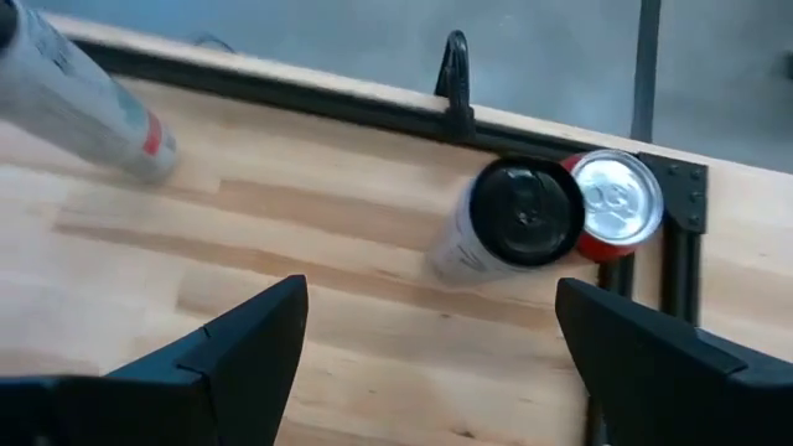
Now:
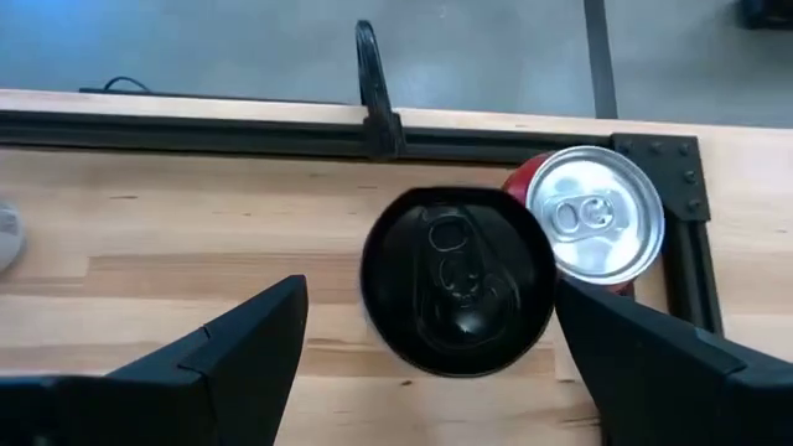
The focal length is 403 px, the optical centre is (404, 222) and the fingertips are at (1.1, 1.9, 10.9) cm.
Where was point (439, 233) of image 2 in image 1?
[520, 185]
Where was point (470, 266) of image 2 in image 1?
[534, 208]
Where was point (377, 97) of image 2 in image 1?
[461, 93]
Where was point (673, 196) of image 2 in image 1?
[678, 208]
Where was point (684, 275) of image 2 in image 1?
[677, 273]
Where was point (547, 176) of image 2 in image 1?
[585, 166]
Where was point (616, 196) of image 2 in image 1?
[632, 189]
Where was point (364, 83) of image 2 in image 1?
[450, 80]
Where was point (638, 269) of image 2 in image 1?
[637, 238]
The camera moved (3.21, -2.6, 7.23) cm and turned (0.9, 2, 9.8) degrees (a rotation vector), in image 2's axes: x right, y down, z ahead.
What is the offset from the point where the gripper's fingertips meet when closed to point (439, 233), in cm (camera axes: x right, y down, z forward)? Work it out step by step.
Match in image 1: (520, 185)
Lens distortion: small
Without the rotation = (520, 185) rotated by (-0.9, -2, -9.8) degrees = (497, 174)
Shift in y = 174 - 233 = -59 px
Pixels from centre = 174 - 222 = -48 px
Depth = (focal length × move down - pixels from centre × move ahead) / shift = (403 × (-2.6) - (-48) × 7.23) / (-59) = (-1047.8 - (-347.04)) / (-59) = -700.76 / (-59) = 11.9 cm
Right of the camera = (x - centre x) × depth / focal length = (439 - 404) × 11.9 / 403 = 1.0 cm
Down from the camera = (y - centre y) × depth / focal length = (233 - 222) × 11.9 / 403 = 0.3 cm
Offset = (right, down, depth) - fingertips = (1.0, 0.3, 11.9) - (1.1, 1.9, 10.9) = (-0.1, -1.6, 1.0) cm
Between the fingers? maybe
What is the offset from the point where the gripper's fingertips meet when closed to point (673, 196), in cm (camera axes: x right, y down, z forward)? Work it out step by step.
Match in image 1: (678, 208)
Lens distortion: small
Without the rotation = (678, 208) rotated by (-0.9, -2, -9.8) degrees = (652, 170)
Shift in y = 170 - 196 = -26 px
Pixels from centre = 170 - 222 = -52 px
Depth = (focal length × move down - pixels from centre × move ahead) / shift = (403 × (-2.6) - (-52) × 7.23) / (-26) = (-1047.8 - (-375.96)) / (-26) = -671.84 / (-26) = 25.8 cm
Right of the camera ≈ 17.4 cm
Down from the camera ≈ -1.7 cm
Offset = (right, down, depth) - fingertips = (17.4, -1.7, 25.8) - (1.1, 1.9, 10.9) = (16.3, -3.6, 14.9) cm
Between the fingers? no
